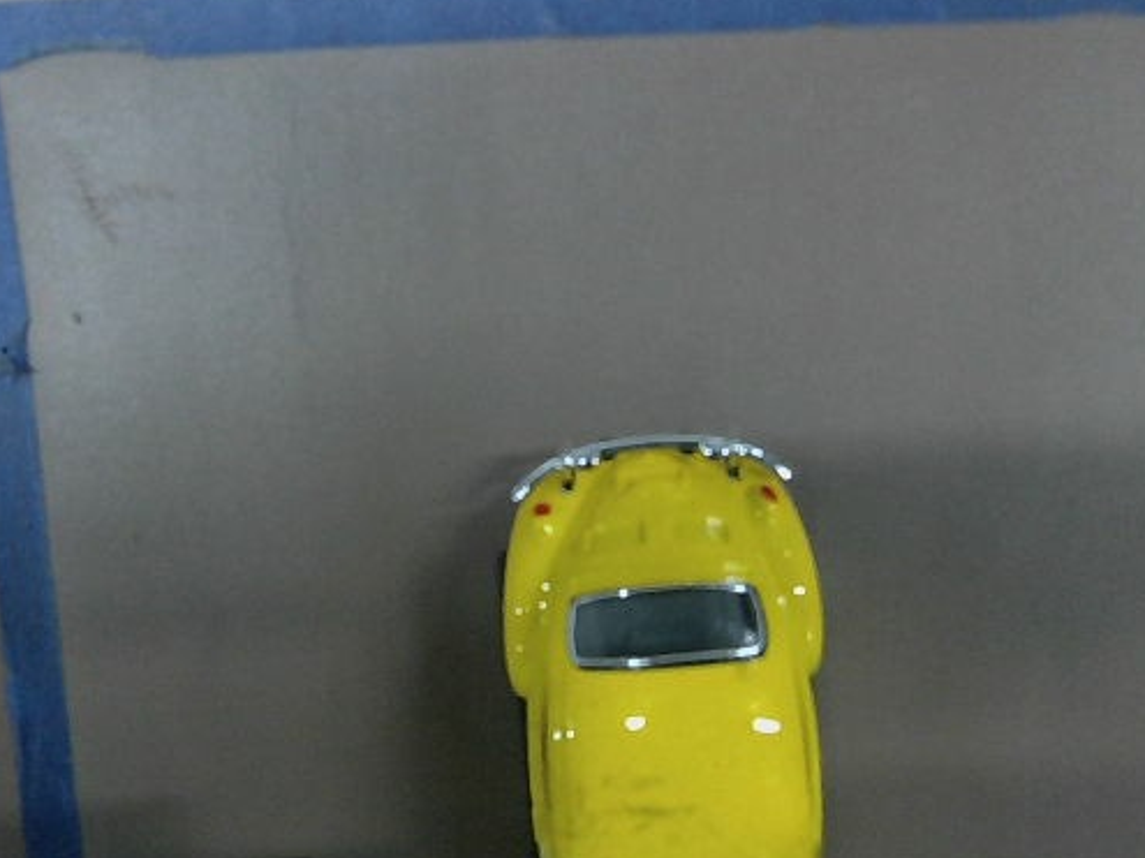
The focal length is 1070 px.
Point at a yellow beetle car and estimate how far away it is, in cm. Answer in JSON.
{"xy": [660, 581], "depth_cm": 14.5}
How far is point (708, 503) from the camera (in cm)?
15.1
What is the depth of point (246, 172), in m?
0.167
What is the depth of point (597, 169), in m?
0.165
